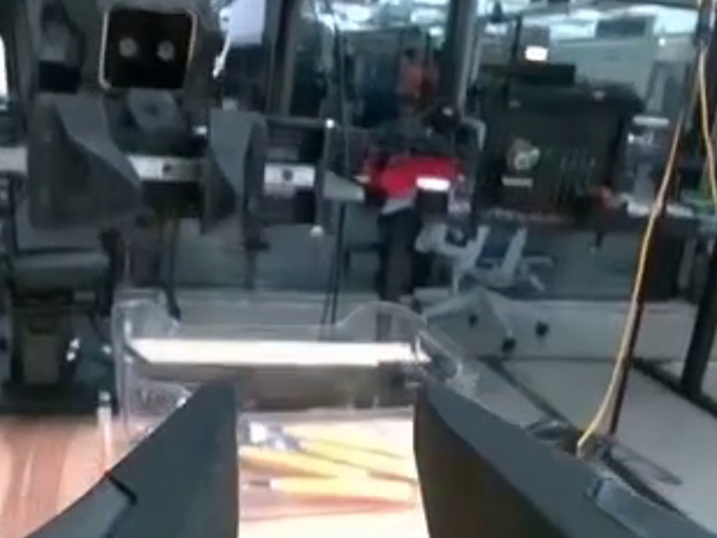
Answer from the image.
| the point at <539, 430> depth (from camera) | 0.64 metres |
| the point at <89, 265> depth (from camera) | 0.59 metres |
| the point at <52, 297> depth (from camera) | 0.59 metres |
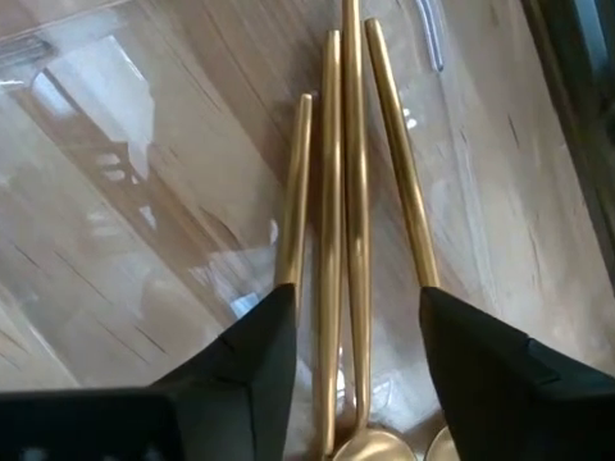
| the point at <203, 281> depth (from camera) | 0.13 metres |
| the point at <128, 91> depth (from camera) | 0.11 metres |
| the point at <481, 302> depth (from camera) | 0.15 metres |
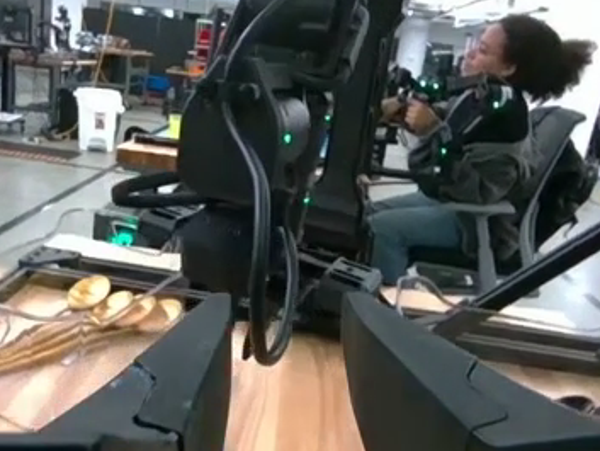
| the point at <192, 334> depth (from camera) | 0.08 metres |
| the point at <333, 4> depth (from camera) | 0.34 metres |
| the point at <79, 36> depth (from camera) | 5.14 metres |
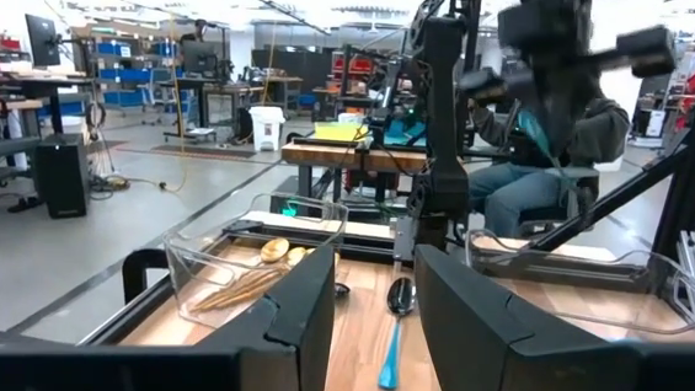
| the point at <311, 37> depth (from camera) | 5.39 metres |
| the point at <158, 119> depth (from camera) | 5.95 metres |
| the point at <54, 251> depth (from camera) | 2.47 metres |
